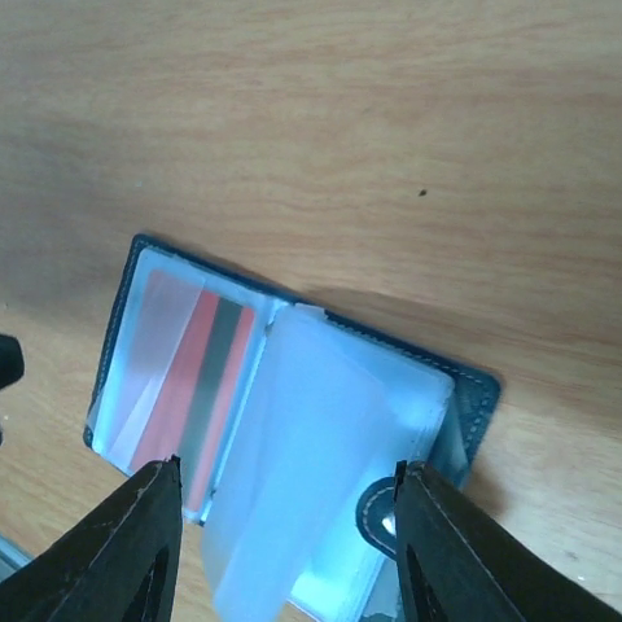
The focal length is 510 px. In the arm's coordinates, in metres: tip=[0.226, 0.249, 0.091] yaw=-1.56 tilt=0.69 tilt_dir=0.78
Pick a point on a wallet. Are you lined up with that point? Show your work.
Wallet: pixel (289, 407)
Going straight down, the gripper lands at: (404, 421)
Offset right in the picture ≈ -0.039 m
Offset up in the picture ≈ 0.001 m
Picture right, in the arm's axes = (cos(yaw), sin(yaw)) = (cos(-1.56), sin(-1.56)) = (0.011, -1.000)
Picture up, in the arm's axes = (-sin(yaw), cos(yaw)) = (1.000, 0.011)
Move = offset right × picture right + offset up × picture up = -0.039 × (0.011, -1.000) + 0.001 × (1.000, 0.011) = (0.001, 0.039) m
New position = tip + move = (0.226, 0.249) + (0.001, 0.039) = (0.227, 0.288) m
Distance to move = √(0.001² + 0.039²) = 0.039 m
Lined up (within 0.02 m)? 0.039 ≥ 0.02, so no
